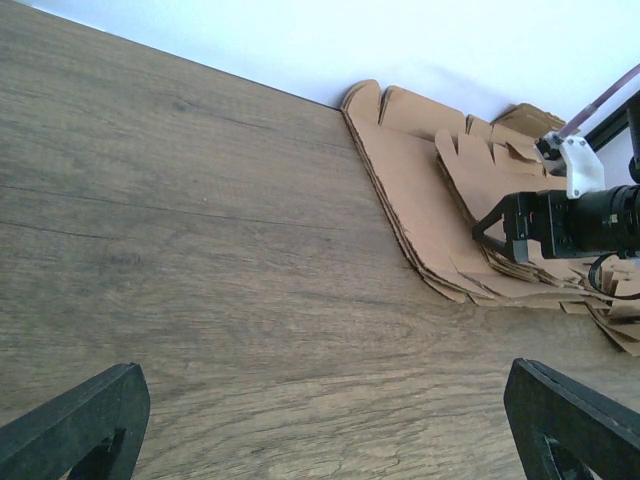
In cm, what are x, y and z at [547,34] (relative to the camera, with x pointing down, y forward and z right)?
(-30.2, 55.9, 32.3)

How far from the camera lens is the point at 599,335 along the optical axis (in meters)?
0.50

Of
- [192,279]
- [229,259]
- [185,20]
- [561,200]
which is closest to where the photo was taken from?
[192,279]

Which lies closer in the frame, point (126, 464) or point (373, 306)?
point (126, 464)

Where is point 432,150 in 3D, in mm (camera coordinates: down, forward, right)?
(-138, 583, 162)

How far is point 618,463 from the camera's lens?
60 millimetres

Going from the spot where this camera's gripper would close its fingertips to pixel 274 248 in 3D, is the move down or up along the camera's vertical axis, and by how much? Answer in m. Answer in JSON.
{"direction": "up", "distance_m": 0.031}

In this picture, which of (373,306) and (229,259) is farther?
(373,306)

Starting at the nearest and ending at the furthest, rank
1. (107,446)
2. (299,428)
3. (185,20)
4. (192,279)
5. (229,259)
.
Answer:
(107,446)
(299,428)
(192,279)
(229,259)
(185,20)

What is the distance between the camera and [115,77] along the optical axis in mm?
357

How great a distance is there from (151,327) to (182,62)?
31.8 cm

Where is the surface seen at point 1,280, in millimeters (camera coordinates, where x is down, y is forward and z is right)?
(20, 209, -174)

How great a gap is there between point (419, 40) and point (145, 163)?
400mm

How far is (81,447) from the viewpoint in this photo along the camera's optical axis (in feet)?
0.23

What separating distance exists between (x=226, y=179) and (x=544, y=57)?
54.0 centimetres

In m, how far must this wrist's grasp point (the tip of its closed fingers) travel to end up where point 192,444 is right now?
0.15

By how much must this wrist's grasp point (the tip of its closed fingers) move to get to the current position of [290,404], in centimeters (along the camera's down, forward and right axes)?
(6.6, 15.0, -2.2)

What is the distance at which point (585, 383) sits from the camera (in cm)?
41.6

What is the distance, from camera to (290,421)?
238mm

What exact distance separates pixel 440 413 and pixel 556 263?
11.28 inches

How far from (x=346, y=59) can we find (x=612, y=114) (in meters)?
0.56

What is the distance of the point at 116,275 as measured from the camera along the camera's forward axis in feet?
0.79

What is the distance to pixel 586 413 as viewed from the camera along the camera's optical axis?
66 mm

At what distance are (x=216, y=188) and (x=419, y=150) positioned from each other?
1.100 ft

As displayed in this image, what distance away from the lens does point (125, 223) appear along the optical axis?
0.27 m

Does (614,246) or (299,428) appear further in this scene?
(614,246)

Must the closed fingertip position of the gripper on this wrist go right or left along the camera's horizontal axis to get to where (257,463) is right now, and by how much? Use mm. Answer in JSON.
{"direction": "left", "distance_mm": 37}
